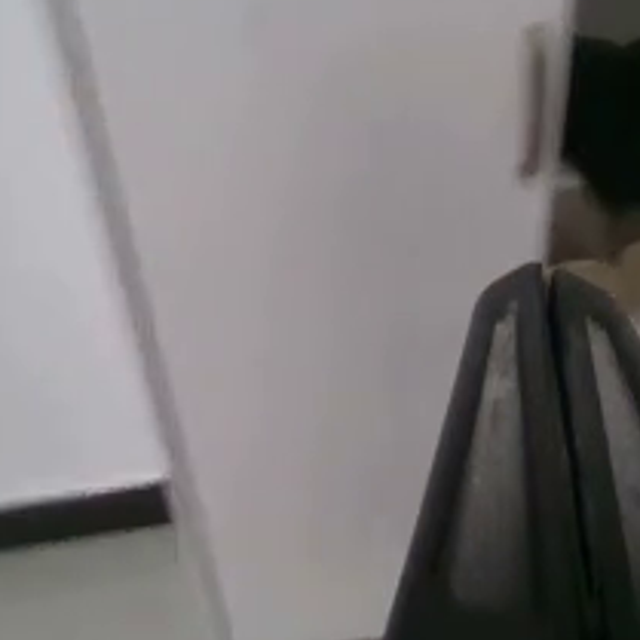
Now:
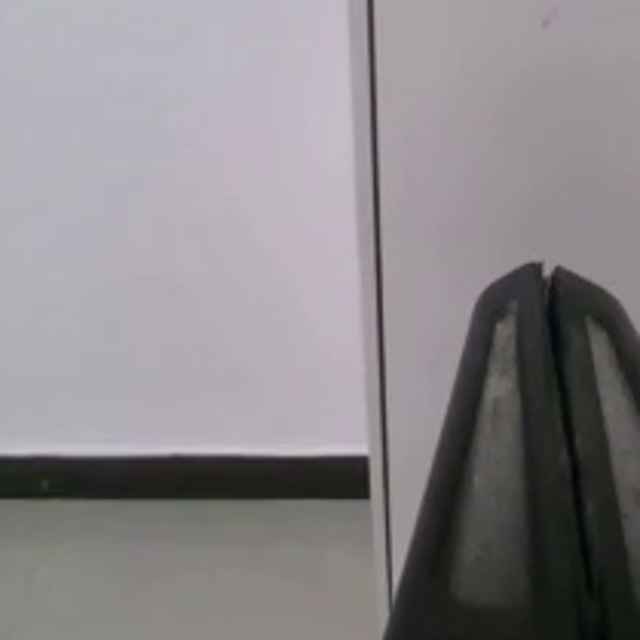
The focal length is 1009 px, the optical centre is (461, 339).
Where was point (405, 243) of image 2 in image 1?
[155, 256]
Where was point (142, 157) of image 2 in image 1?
out of view
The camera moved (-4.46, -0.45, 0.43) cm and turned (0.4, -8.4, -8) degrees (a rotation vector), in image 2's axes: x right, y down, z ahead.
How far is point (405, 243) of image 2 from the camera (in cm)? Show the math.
Same point in image 1: (155, 256)
Lens distortion: small
Without the rotation = (155, 256) rotated by (-0.4, 8.4, 8) degrees = (324, 235)
Shift in x = 324 − 405 = -81 px
Pixels from centre = 324 − 461 = -137 px
Depth = (focal length × move right − pixels from centre × move ahead) ÷ shift = (1009 × (-4.46) − (-137) × 0.43) ÷ (-81) = (-4500.14 − (-58.91)) ÷ (-81) = -4441.23 ÷ (-81) = 54.8 cm
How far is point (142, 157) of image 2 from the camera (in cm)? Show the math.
Same point in image 1: out of view, so can't triangulate
Estimated depth ≈ 81.5 cm
